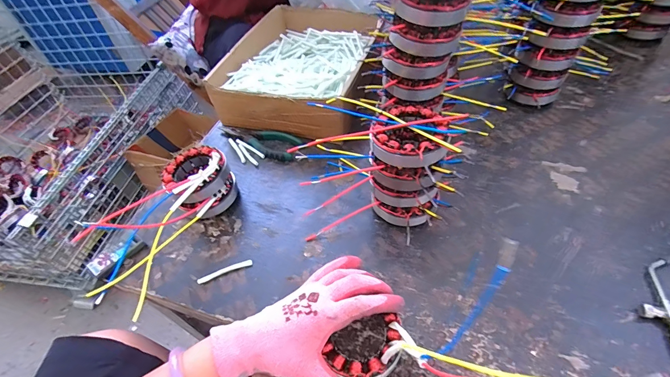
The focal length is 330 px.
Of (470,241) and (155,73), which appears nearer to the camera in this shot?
(470,241)

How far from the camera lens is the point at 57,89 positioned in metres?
1.353

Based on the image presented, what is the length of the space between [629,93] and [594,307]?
441mm

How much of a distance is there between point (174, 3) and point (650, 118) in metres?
1.314

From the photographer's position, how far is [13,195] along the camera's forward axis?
105.9 cm

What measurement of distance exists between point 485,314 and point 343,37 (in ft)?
1.941

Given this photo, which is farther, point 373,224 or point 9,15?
point 9,15

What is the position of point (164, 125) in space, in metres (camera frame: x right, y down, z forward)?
(-0.566, -0.210, 1.096)

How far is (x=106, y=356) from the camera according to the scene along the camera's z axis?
1.109ft

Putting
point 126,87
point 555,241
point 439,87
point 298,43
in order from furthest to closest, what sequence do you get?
1. point 126,87
2. point 298,43
3. point 439,87
4. point 555,241

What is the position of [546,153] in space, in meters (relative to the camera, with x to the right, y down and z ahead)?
(0.323, -0.053, 0.507)

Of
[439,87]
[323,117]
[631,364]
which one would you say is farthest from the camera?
[323,117]

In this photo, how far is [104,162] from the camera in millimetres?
969

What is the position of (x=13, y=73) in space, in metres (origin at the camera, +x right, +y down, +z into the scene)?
(-1.189, -0.424, 1.224)

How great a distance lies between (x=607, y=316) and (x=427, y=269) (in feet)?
0.605

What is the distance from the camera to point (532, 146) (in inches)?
20.47

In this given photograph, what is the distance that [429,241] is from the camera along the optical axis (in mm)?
418

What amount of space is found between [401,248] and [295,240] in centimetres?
13.7

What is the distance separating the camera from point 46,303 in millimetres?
1023

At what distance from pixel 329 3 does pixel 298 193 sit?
472 mm

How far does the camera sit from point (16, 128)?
4.445 ft

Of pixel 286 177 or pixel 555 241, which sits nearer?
pixel 555 241

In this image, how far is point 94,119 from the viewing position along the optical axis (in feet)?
4.614
